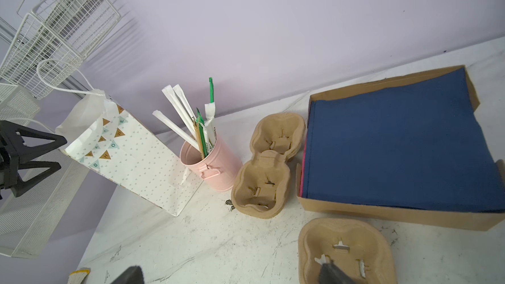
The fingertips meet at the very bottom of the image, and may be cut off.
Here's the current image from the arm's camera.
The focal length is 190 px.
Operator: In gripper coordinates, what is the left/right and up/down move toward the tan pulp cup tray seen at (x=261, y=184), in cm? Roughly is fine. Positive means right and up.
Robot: [+7, -12]
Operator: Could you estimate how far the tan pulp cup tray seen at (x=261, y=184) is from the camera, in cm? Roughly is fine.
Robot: 39
